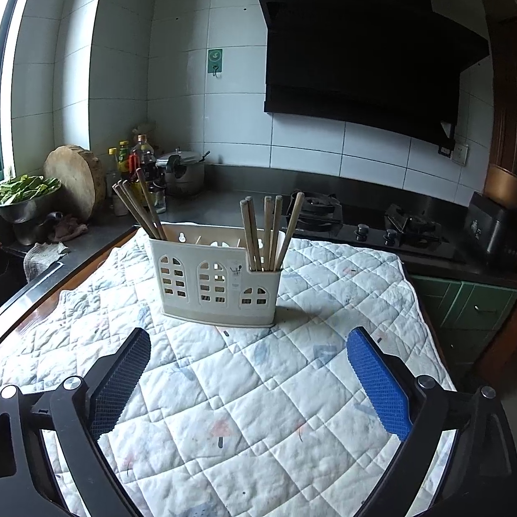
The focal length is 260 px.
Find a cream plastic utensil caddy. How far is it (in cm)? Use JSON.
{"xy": [207, 283], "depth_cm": 37.4}
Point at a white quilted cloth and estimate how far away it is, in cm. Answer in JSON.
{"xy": [235, 422], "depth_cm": 26.3}
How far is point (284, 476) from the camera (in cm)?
20.0
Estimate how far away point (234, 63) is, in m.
0.943
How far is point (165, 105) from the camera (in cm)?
110.3
